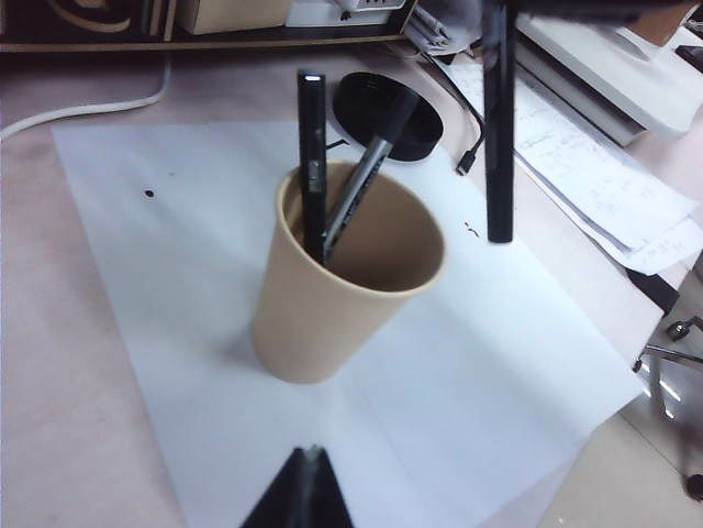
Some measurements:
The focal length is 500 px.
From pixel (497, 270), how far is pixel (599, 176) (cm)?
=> 25.7 centimetres
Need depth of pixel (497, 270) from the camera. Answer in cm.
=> 37.6 centimetres
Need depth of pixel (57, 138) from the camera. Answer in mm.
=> 289 millimetres
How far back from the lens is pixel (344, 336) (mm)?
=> 212 millimetres
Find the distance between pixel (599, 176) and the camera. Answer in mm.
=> 550 millimetres
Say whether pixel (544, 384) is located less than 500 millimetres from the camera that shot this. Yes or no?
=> yes
